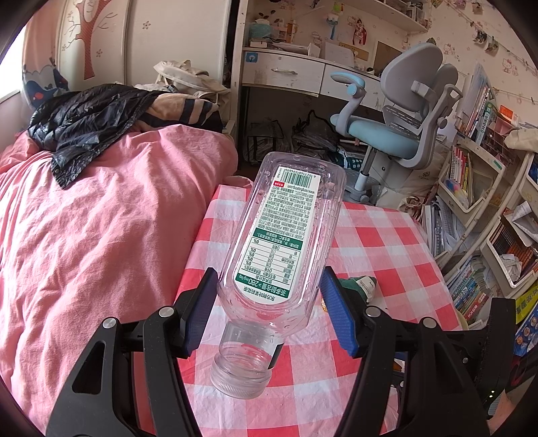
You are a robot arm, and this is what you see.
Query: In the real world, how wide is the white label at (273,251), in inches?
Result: To fit around the white label at (273,251), the fingers should spread 1.4 in.
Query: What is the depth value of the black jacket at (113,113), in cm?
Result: Looking through the camera, the black jacket at (113,113) is about 42.4 cm away.
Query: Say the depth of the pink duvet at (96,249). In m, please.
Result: The camera sees the pink duvet at (96,249) at a depth of 0.214 m.
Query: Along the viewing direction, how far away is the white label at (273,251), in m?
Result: In camera coordinates, the white label at (273,251) has a depth of 0.118 m.
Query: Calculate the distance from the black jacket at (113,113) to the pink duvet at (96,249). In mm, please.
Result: In the real scene, the black jacket at (113,113) and the pink duvet at (96,249) are separated by 465 mm, point to point.
